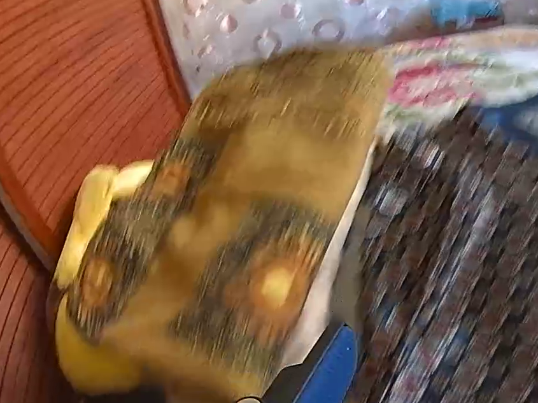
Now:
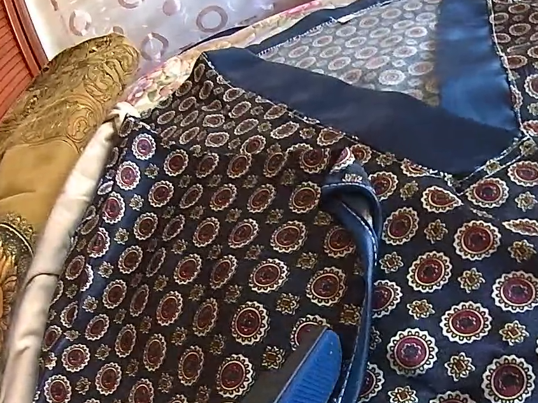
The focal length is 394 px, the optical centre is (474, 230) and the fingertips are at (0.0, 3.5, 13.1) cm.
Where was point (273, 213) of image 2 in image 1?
out of view
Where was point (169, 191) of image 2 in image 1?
[490, 230]
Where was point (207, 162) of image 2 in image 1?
[523, 214]
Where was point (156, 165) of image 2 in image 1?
[466, 202]
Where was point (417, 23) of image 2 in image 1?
out of view
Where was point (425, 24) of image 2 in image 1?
out of view
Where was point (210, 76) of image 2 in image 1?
[482, 127]
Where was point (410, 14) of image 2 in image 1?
out of view
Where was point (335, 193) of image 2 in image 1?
out of view
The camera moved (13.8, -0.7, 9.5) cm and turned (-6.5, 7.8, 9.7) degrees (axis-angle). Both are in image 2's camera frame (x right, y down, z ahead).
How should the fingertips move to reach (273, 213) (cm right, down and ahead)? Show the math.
Same point in image 1: out of view, so can't triangulate
Depth by eye ~ 15.5 cm
Right of the camera ~ -8.7 cm
Down from the camera ~ -0.7 cm
Offset = (right, down, depth) - fingertips = (-8.7, -0.7, 15.5) - (0.0, 3.5, 13.1) = (-8.7, -4.2, 2.4) cm
If I closed now, would that point be between the fingertips? no
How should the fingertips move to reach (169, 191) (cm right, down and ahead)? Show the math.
Same point in image 1: (490, 230)
Lens distortion: too large to triangulate
Depth by eye ~ 16.5 cm
Right of the camera ~ -16.6 cm
Down from the camera ~ -2.1 cm
Offset = (right, down, depth) - fingertips = (-16.6, -2.1, 16.5) - (0.0, 3.5, 13.1) = (-16.6, -5.6, 3.4) cm
If I closed now, would that point be between the fingertips? no
